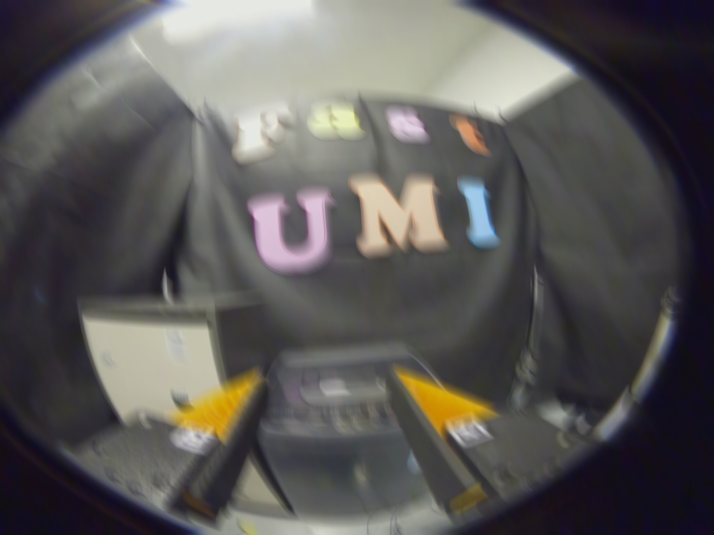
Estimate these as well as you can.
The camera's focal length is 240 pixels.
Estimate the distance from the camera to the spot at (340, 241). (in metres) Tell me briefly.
Estimated at 0.748 metres.
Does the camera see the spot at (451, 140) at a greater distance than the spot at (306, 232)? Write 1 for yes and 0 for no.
1
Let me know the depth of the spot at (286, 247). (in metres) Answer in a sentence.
It's roughly 0.728 metres from the lens.
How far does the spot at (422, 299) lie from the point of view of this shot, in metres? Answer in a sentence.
It's roughly 0.759 metres from the lens.
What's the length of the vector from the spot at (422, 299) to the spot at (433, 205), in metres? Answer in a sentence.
I'd say 0.373 metres.
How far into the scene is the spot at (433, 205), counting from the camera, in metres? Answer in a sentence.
The camera is 0.808 metres from the spot at (433, 205).
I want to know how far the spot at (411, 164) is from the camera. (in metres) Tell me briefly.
Estimated at 0.839 metres.
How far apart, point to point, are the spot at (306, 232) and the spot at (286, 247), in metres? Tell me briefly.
About 0.082 metres, straight-line.
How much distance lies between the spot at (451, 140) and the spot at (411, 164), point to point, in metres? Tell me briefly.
Around 0.317 metres.
